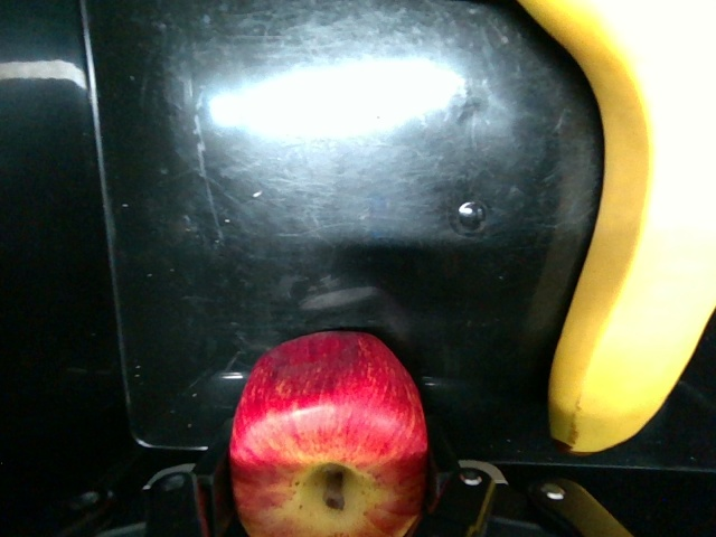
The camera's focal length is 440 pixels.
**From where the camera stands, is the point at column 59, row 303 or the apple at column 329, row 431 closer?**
The apple at column 329, row 431 sits closer.

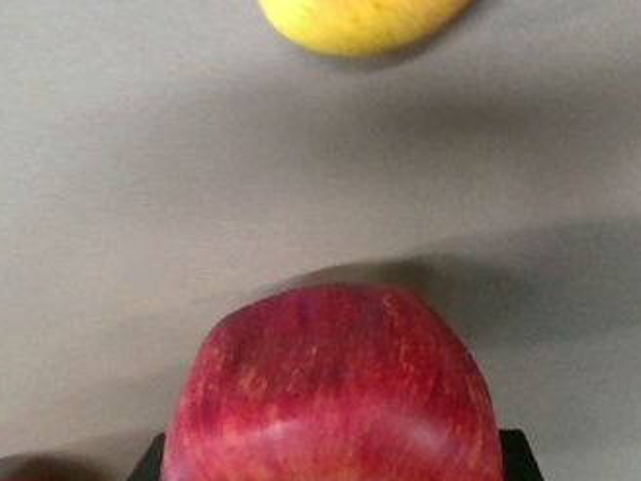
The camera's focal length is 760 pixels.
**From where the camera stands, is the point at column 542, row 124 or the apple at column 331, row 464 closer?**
The apple at column 331, row 464 sits closer.

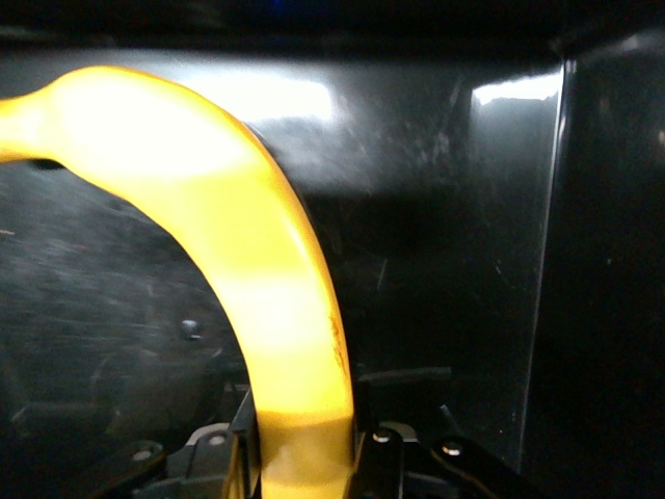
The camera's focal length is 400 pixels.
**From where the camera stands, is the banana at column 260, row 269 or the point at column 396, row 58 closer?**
The banana at column 260, row 269 sits closer.

